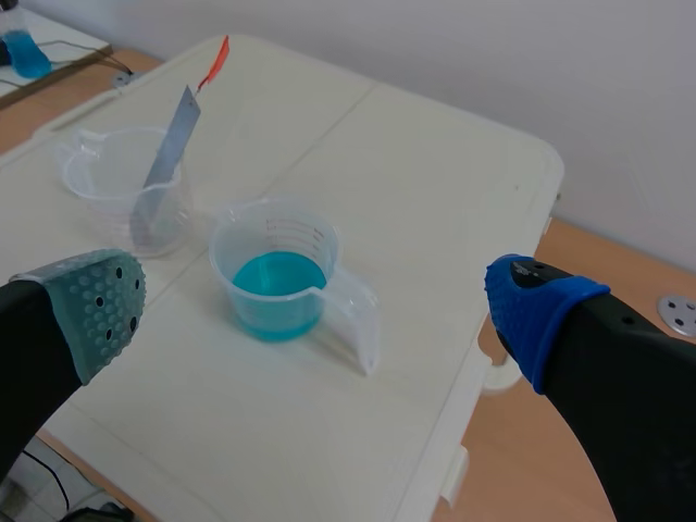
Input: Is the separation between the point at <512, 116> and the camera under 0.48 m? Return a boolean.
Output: false
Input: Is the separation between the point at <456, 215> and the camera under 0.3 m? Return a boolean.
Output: false
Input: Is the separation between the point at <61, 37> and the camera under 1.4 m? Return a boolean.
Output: true
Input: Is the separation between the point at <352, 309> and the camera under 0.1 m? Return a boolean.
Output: false
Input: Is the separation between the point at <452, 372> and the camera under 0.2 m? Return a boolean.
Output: false
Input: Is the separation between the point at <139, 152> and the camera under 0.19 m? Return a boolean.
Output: false
